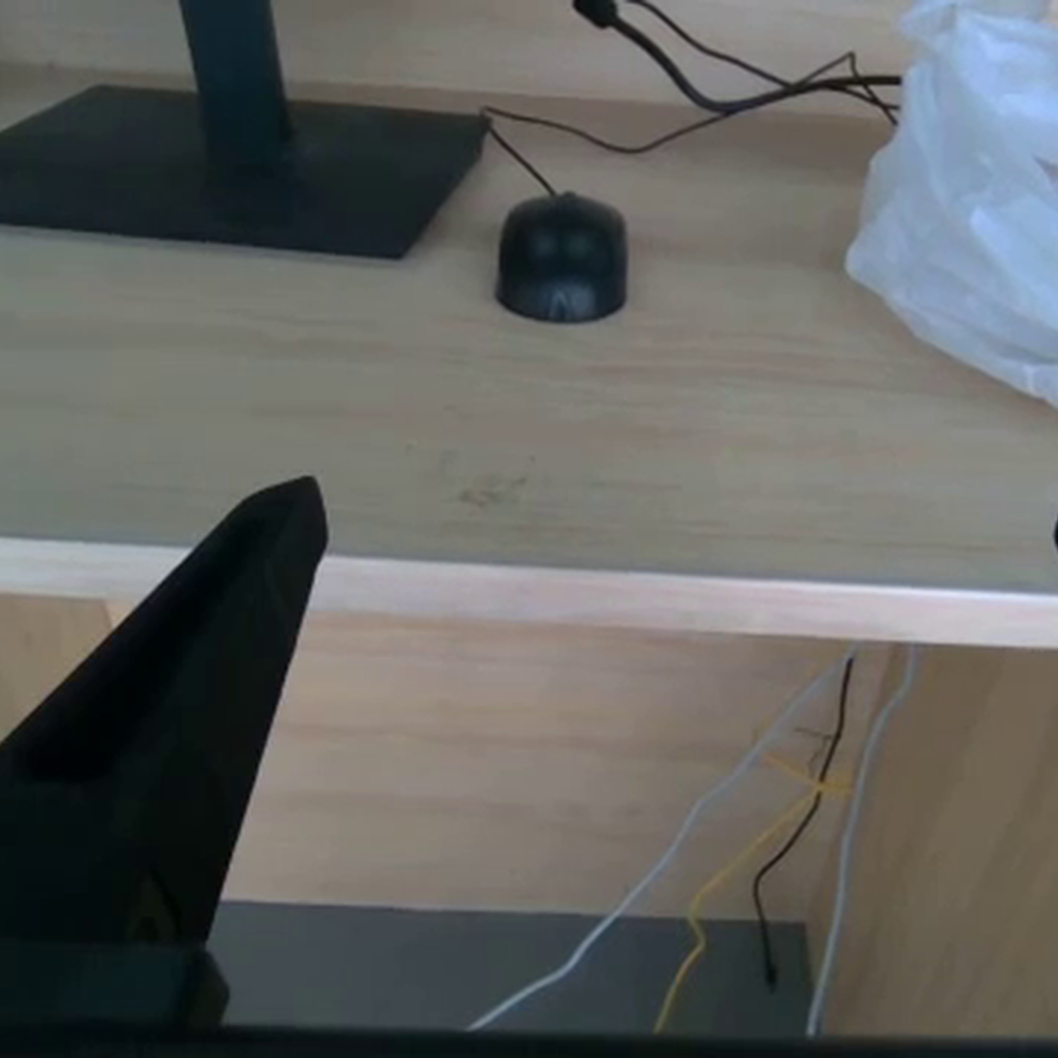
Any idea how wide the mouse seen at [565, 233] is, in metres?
Somewhere near 0.046 m.
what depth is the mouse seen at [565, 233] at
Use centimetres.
34.6 cm, roughly.
